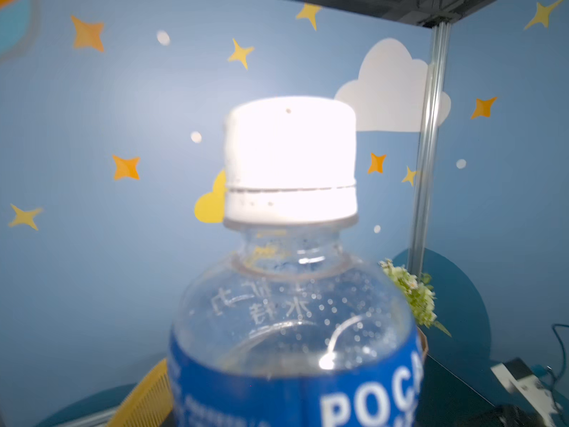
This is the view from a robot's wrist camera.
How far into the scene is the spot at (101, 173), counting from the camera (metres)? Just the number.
0.468

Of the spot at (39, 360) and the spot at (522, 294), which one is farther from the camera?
spot at (522, 294)

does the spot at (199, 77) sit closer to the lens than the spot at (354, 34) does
Yes

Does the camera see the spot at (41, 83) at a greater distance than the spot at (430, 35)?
No

